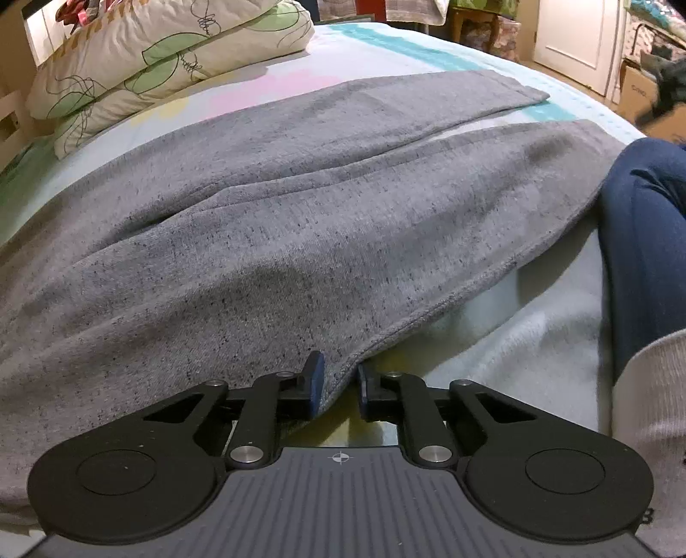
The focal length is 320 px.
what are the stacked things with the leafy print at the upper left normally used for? resting your head on in bed
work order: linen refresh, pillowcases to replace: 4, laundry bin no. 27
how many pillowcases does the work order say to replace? 4 pillowcases
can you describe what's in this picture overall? a grey piece of fabric, maybe a garment, is spread out on a bed with a pale, patterned sheet. two black gripper jaws are at the bottom, and pillows with a green leaf-like print are stacked at the upper left. someone's leg in blue is at the right edge, with a door and some household clutter in the background.
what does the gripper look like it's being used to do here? it seems to be handling the grey fabric on the bed, maybe to fold or straighten it.
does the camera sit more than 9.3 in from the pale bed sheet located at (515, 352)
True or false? false
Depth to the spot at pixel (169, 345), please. 6.2 in
